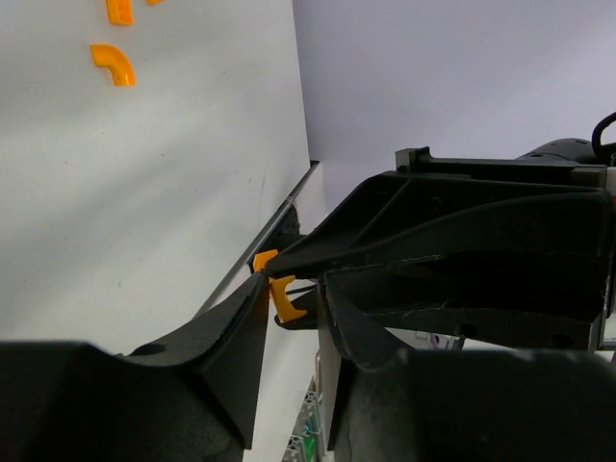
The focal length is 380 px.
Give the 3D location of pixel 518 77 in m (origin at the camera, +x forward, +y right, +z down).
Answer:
(0.651, 0.370, -0.273)

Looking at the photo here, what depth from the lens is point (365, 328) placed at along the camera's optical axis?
89 millimetres

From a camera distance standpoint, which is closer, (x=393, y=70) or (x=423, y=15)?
(x=423, y=15)

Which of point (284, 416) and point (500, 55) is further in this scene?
point (284, 416)

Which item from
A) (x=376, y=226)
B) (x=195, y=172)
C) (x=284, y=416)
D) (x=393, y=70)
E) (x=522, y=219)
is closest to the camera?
(x=522, y=219)

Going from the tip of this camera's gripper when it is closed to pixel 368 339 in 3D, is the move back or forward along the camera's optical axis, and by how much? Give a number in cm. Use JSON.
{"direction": "back", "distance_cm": 6.7}

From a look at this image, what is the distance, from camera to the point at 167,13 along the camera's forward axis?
37.6 cm

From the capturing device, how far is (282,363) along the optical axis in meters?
0.773

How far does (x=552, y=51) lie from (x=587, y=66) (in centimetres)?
6.0

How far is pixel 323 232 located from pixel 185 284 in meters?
0.315

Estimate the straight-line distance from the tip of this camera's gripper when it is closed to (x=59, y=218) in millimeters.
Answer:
229

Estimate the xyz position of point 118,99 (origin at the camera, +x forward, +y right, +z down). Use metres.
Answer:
(0.328, -0.165, -0.117)

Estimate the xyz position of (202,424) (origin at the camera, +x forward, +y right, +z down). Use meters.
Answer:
(0.063, -0.018, 0.032)

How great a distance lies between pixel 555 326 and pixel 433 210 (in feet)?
0.209

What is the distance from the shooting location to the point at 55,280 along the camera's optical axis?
0.935 ft

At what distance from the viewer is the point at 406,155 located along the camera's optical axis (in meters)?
0.186

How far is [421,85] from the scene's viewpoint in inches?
27.97

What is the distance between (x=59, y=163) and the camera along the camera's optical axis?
28.0 centimetres

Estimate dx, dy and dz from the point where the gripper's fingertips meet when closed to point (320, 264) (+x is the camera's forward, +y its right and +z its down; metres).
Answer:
(-0.002, 0.012, -0.006)

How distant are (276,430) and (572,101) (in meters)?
0.833

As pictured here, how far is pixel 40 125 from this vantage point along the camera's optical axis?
10.44 inches

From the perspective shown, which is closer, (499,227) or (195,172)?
(499,227)

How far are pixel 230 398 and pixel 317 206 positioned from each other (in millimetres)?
803

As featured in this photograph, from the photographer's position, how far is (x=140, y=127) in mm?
353

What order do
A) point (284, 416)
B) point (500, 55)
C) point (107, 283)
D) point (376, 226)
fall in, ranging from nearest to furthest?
point (376, 226) < point (107, 283) < point (500, 55) < point (284, 416)

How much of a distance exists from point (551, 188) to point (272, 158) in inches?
21.48

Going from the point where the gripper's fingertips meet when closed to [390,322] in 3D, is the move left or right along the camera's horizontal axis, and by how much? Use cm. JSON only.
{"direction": "right", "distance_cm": 4.0}
